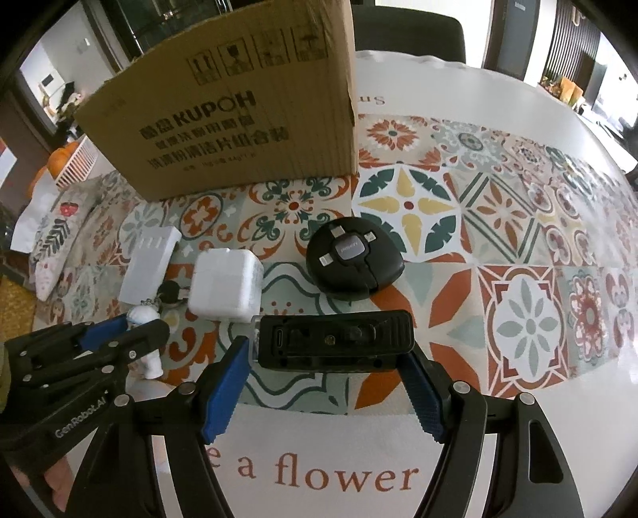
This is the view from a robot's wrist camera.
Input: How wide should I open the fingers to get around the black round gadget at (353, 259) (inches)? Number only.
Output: 2.1
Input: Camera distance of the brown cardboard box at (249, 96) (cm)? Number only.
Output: 11.9
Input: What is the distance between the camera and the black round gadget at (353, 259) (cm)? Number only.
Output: 13.8
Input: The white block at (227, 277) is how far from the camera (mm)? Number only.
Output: 142
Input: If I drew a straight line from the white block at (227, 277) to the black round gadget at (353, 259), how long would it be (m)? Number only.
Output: 0.076
